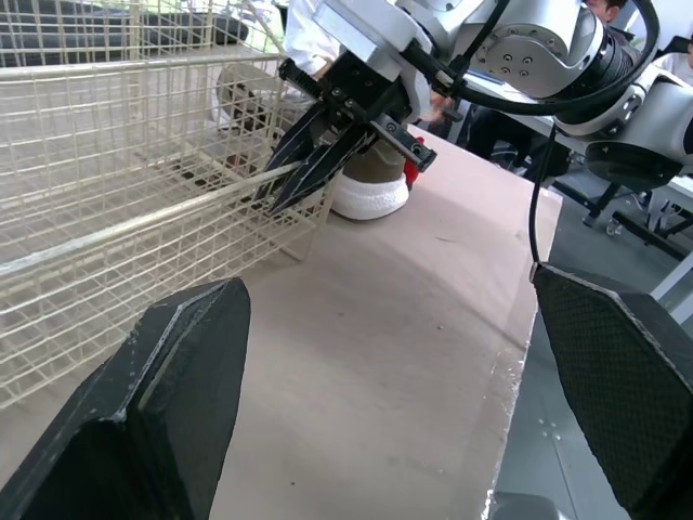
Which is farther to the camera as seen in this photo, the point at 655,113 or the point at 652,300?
the point at 655,113

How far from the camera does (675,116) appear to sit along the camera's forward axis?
278 millimetres

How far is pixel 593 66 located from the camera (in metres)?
0.260

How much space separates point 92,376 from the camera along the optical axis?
0.205 ft

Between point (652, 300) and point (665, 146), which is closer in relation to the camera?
point (652, 300)

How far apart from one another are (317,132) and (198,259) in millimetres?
113

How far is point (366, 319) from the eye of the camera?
308 millimetres

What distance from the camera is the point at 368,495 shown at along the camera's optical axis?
0.677 feet

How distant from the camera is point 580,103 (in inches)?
10.59

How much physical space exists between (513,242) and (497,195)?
4.41 inches

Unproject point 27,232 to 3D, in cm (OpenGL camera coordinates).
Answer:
(-21.2, 1.8, -27.8)

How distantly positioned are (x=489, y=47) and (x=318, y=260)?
7.52 inches

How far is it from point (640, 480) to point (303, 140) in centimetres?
24.7

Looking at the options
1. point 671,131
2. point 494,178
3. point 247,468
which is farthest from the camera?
point 494,178

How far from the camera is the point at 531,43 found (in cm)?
24.6

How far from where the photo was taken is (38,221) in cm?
29.2

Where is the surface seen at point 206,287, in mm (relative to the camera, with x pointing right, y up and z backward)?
(-28, -6, -85)

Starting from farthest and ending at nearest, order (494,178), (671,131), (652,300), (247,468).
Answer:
(494,178) > (671,131) > (247,468) > (652,300)

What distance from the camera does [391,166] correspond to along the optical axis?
0.411m

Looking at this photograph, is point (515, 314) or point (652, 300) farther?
point (515, 314)

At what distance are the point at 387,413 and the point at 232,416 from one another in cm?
18.3

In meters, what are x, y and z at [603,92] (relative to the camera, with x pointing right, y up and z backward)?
(0.159, 0.105, -0.266)

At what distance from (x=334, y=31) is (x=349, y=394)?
19.7cm
